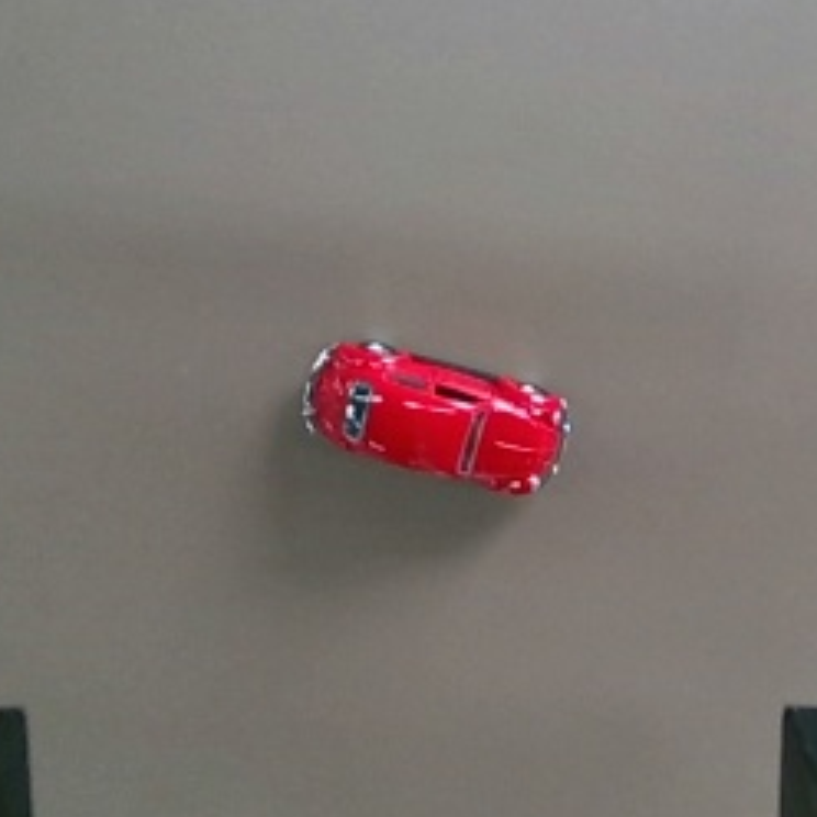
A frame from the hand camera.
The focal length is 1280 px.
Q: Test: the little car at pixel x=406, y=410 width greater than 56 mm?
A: nope
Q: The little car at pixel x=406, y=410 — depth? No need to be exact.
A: 20 in
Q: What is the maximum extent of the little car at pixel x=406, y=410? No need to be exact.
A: 4 in
